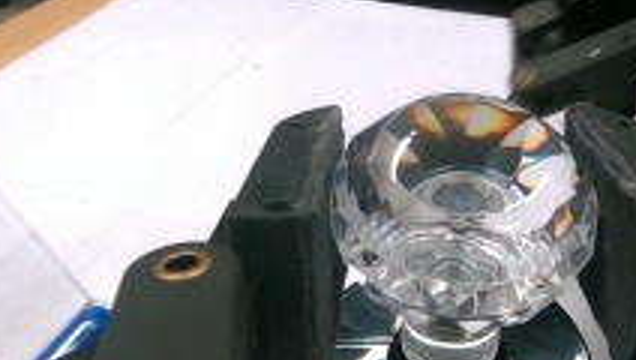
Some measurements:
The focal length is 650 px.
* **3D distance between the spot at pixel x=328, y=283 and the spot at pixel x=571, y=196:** 1.4 in.
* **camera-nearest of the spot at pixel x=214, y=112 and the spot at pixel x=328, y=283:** The spot at pixel x=328, y=283.
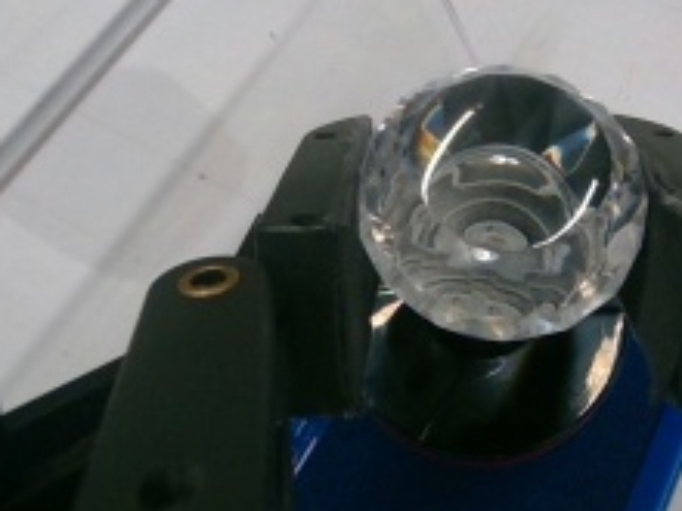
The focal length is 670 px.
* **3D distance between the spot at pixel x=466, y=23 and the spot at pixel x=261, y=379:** 6.9 in.
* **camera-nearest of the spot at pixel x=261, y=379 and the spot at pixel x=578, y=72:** The spot at pixel x=261, y=379.
